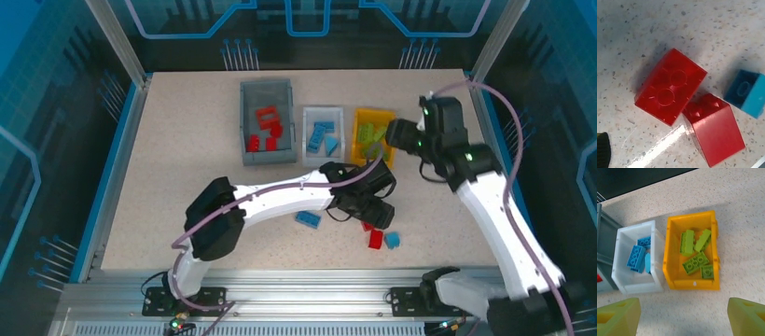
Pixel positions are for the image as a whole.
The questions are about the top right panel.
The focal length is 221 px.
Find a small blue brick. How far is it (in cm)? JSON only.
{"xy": [751, 93], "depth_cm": 16.5}
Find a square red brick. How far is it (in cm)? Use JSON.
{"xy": [671, 86], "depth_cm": 15.7}
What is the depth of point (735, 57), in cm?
19.3
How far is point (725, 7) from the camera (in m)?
0.19
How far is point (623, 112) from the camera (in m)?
0.17
